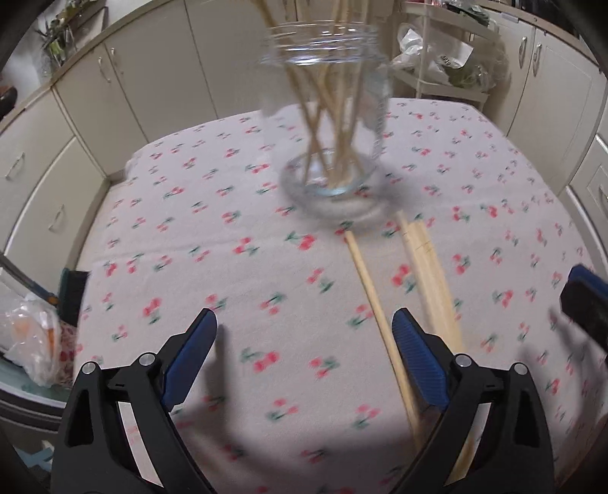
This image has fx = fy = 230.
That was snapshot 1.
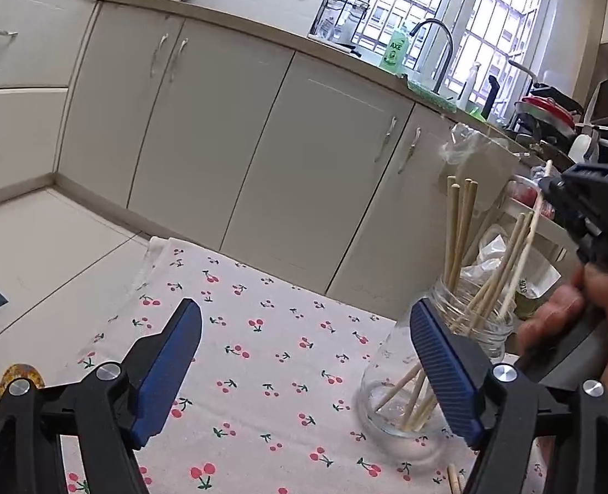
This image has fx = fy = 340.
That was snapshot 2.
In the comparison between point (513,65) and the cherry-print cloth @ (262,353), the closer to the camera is the cherry-print cloth @ (262,353).
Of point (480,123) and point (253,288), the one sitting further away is point (480,123).
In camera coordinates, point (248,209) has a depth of 1.031 metres.
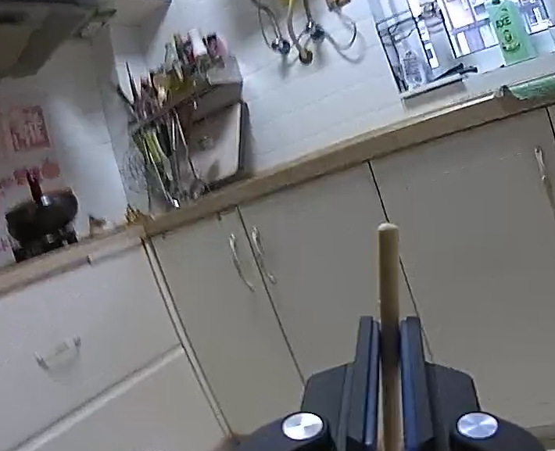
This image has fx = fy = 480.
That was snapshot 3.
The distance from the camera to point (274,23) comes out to 1.591 metres.
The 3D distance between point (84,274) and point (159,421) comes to 0.453 metres.
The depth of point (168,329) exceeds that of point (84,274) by 0.186 metres.
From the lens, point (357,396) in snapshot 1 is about 0.096 metres away.
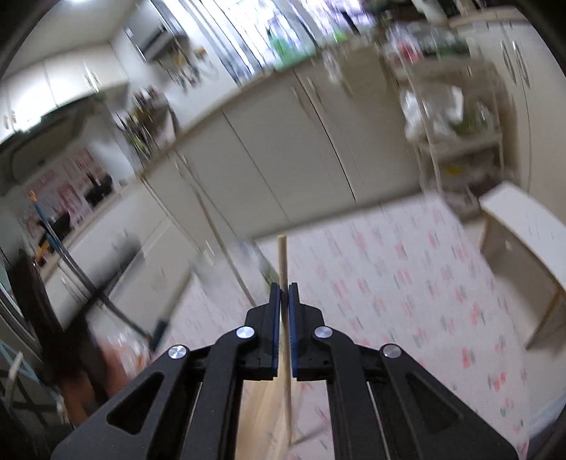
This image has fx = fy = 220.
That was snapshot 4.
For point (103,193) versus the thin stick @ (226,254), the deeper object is point (103,193).
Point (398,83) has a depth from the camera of 0.539 metres.
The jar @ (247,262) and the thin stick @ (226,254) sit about 0.024 metres from each other.
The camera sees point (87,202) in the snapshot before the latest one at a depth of 1.868 metres.
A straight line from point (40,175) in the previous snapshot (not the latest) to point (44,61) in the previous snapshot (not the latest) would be 0.433 metres long.
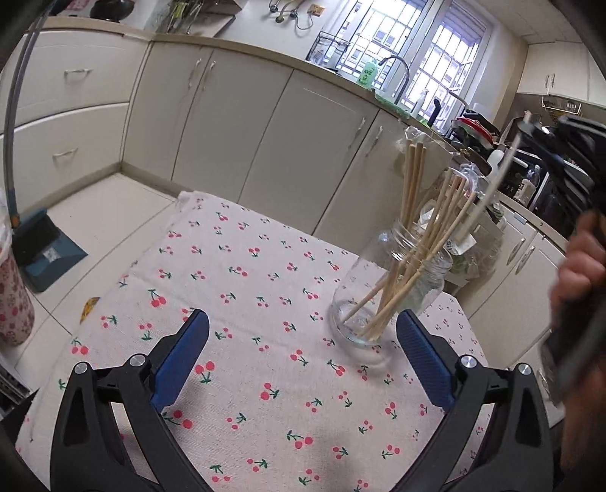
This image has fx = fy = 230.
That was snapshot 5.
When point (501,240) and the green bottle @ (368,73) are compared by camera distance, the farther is the green bottle @ (368,73).
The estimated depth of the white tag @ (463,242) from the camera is 0.717 metres.
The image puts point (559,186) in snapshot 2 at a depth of 0.217 metres.
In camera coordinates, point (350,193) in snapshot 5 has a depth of 0.955 metres.
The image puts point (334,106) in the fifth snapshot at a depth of 0.780 metres.
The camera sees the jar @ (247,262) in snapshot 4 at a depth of 0.226 metres.
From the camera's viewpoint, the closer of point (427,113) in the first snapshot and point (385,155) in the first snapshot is point (385,155) in the first snapshot.
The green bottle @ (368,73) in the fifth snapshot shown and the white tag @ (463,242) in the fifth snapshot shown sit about 1.133 metres from each other.
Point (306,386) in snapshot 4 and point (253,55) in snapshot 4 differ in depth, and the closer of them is point (306,386) in snapshot 4.
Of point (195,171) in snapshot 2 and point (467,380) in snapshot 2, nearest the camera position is point (467,380) in snapshot 2.
